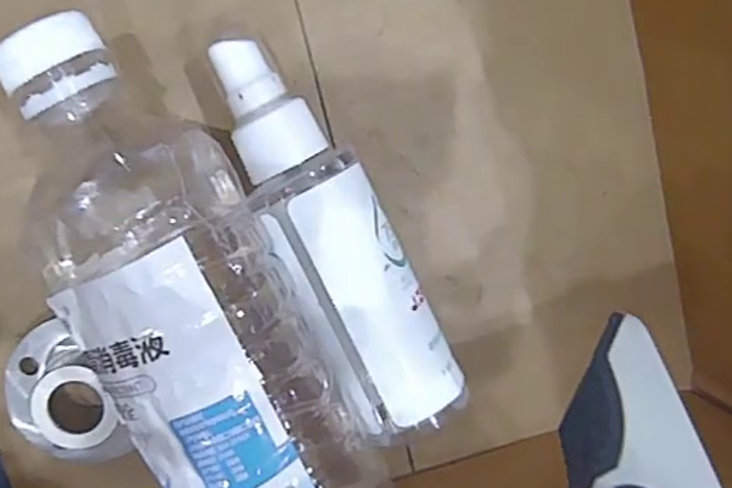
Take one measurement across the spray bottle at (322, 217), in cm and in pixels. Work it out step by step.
Real span ≈ 13.6 cm
Edges: (229, 40), (433, 425)
Span in pixels = √((433 − 229)² + (425 − 40)²) = 436 px
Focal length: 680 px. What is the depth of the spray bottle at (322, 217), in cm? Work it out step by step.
Distance = focal length × real span / span in pixels = 680 × 13.6 / 436 = 21.2 cm
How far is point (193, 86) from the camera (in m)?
0.233
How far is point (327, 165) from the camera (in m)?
0.206
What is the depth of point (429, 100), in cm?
23.7
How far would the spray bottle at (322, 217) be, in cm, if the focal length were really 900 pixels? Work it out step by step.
Distance = focal length × real span / span in pixels = 900 × 13.6 / 436 = 28.1 cm
